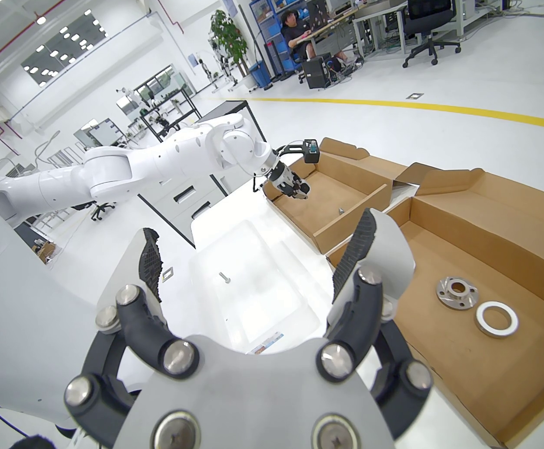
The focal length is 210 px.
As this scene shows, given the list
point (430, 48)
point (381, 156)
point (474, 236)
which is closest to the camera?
point (474, 236)

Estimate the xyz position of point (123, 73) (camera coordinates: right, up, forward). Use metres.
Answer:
(-3.427, 3.463, 4.258)

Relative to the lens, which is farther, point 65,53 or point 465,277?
point 65,53

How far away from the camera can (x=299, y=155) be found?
2.817 ft

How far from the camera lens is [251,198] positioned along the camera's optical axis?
2.623ft

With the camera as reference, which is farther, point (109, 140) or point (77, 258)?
point (109, 140)

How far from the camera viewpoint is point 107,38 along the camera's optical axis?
3848mm

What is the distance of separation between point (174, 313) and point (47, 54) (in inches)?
248.86

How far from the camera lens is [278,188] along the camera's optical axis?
1.800 feet

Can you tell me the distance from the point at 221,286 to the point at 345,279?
1.766 feet

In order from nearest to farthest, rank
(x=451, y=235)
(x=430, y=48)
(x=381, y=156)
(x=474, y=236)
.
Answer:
(x=474, y=236), (x=451, y=235), (x=381, y=156), (x=430, y=48)

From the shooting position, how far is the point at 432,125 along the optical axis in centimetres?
169.4

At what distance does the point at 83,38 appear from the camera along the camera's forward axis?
3725mm

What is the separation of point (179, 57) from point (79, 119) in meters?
2.784

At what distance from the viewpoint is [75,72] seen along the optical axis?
12.819 feet

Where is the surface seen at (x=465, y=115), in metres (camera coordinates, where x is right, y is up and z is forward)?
(1.570, 0.877, 1.599)

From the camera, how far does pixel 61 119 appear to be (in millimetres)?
4207

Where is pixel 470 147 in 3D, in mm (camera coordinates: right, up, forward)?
(1376, 529, 1387)

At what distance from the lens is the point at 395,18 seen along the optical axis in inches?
117.83

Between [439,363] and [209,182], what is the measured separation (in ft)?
3.851

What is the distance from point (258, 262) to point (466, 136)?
1872 millimetres

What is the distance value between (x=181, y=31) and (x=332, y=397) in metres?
6.469

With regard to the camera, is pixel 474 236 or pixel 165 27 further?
pixel 165 27
